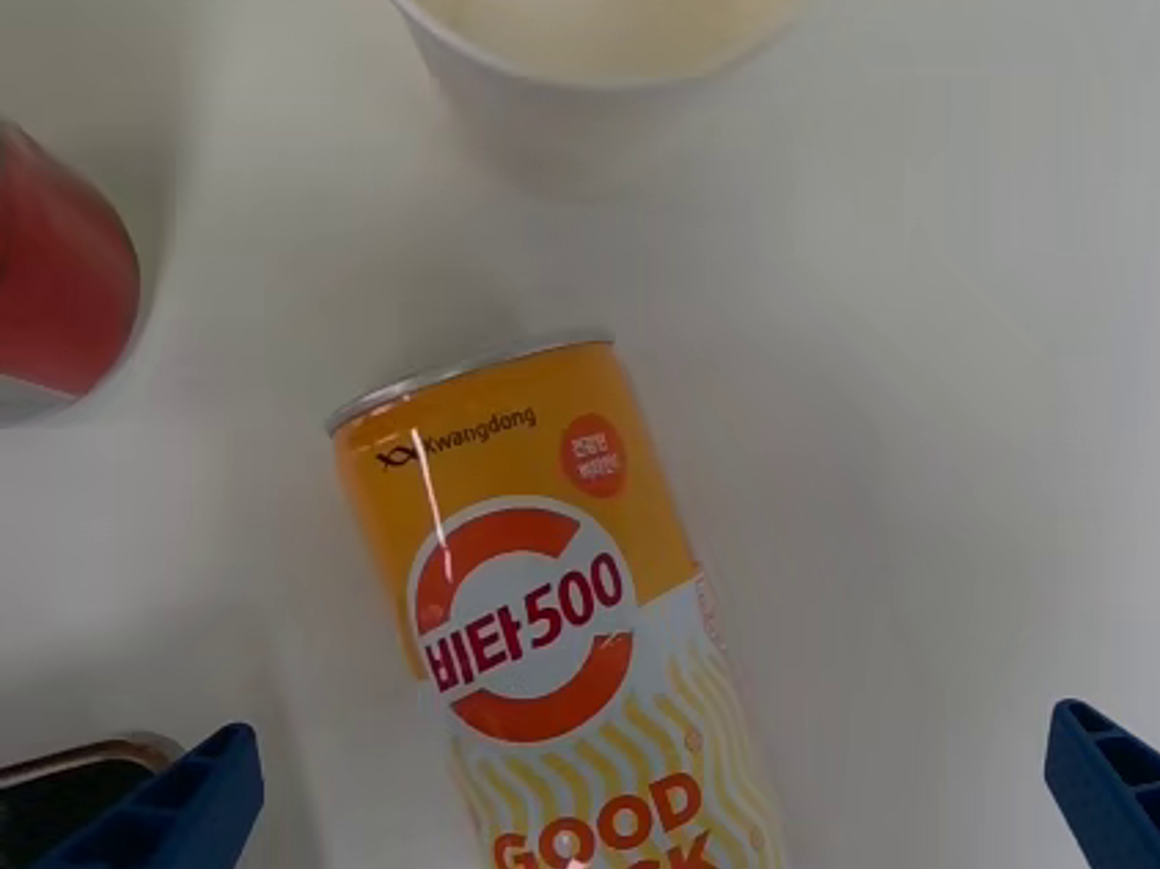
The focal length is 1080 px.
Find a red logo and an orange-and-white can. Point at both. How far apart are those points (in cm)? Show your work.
Red logo: at (515, 622), depth ≈ 16.1 cm
Orange-and-white can: at (597, 738), depth ≈ 16.2 cm
Offset in the image plane ≈ 2.1 cm
Depth offset = 16.2 - 16.1 = 0.1 cm
Total distance = √(offset in the image plane² + depth offset²) = √(2.1² + 0.1²) = 2.1 cm
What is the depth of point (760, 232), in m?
0.226
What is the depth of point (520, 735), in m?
0.161
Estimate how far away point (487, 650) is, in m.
0.162
